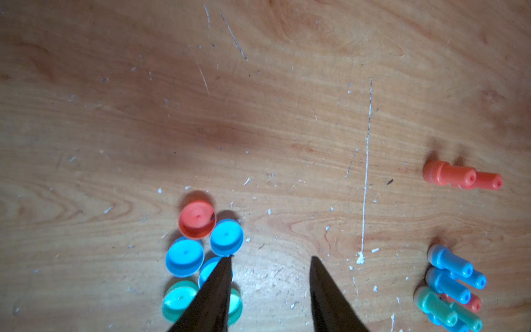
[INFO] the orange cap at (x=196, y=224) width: 3cm.
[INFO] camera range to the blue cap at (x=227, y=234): 15cm.
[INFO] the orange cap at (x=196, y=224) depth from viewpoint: 14cm.
